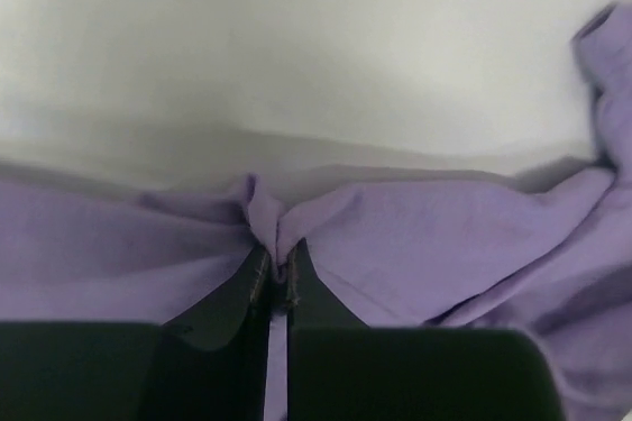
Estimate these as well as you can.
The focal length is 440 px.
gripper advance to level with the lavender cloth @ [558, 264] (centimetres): 2.9
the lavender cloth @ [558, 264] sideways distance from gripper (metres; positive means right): 0.133
